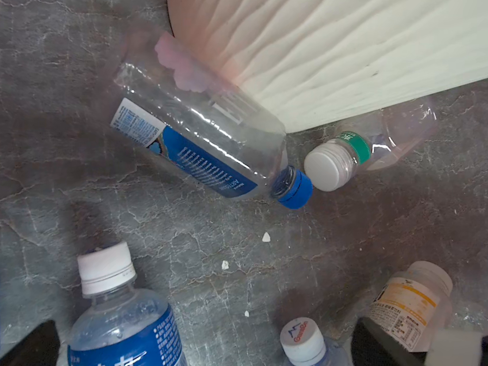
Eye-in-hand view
The axial distance from the jaws to the blue-labelled bottle located at (x=177, y=108) is 0.121 metres.
Aiming the tool tip at the blue-labelled bottle located at (x=177, y=108) without moving forward requires 0.015 metres to the left and 0.034 metres up.
The left/right gap between the gripper fingers and the small bottle located at (x=413, y=307) measures 0.195 metres to the right.
